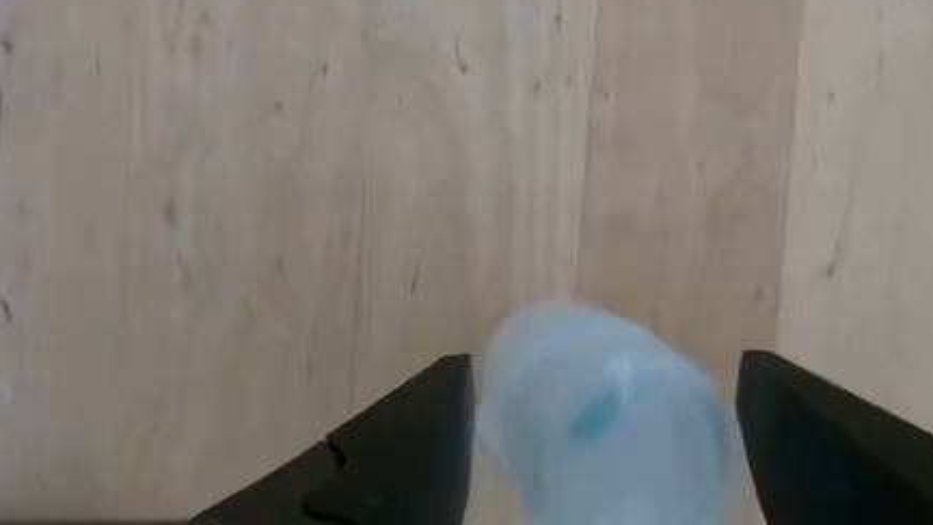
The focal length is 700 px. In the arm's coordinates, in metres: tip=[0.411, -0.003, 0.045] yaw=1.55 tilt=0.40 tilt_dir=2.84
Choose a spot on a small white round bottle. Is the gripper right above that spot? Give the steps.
Small white round bottle: pixel (607, 433)
Spot straight below the gripper: (604, 383)
Offset right in the picture ≈ 0.000 m
Offset up in the picture ≈ -0.008 m
Picture right, in the arm's axes = (cos(yaw), sin(yaw)) = (cos(1.55), sin(1.55)) = (0.021, 1.000)
Picture up, in the arm's axes = (-sin(yaw), cos(yaw)) = (-1.000, 0.021)
Move = offset right × picture right + offset up × picture up = 0.000 × (0.021, 1.000) + (-0.008) × (-1.000, 0.021) = (0.008, 0.000) m
New position = tip + move = (0.411, -0.003) + (0.008, 0.000) = (0.419, -0.003) m
Length of the move = √(0.008² + 0.000²) = 0.008 m
Lined up (within 0.02 m)? 0.008 < 0.02, so yes
